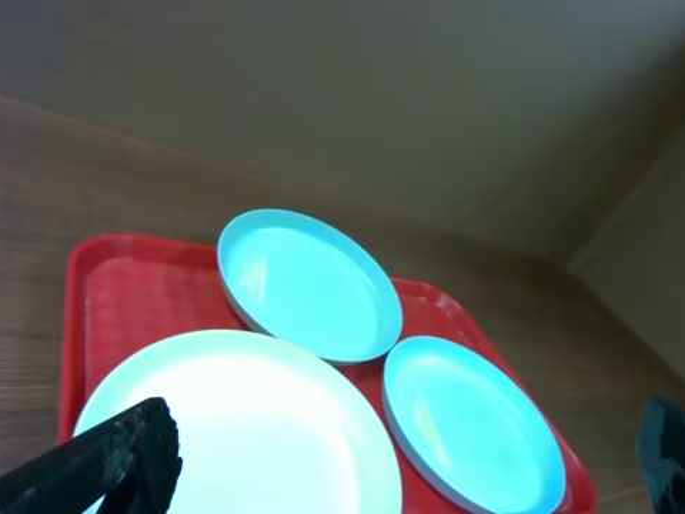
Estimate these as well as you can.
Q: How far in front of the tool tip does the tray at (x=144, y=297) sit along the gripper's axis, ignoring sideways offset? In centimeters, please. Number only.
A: 22.0
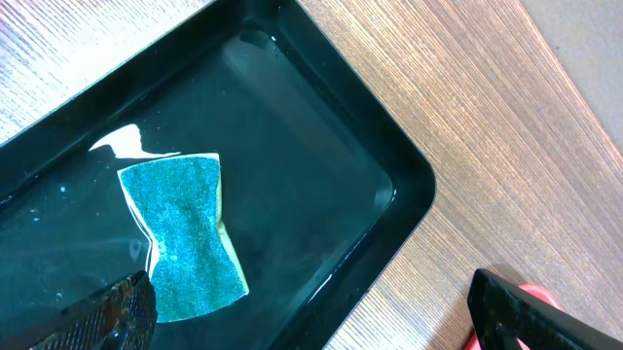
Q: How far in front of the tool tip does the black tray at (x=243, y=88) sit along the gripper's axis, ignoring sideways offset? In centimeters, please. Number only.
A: 15.3
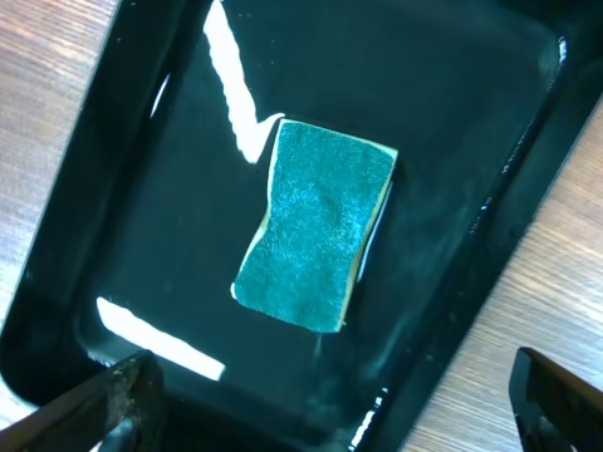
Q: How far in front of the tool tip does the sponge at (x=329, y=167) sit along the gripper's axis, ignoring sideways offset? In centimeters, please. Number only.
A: 9.7
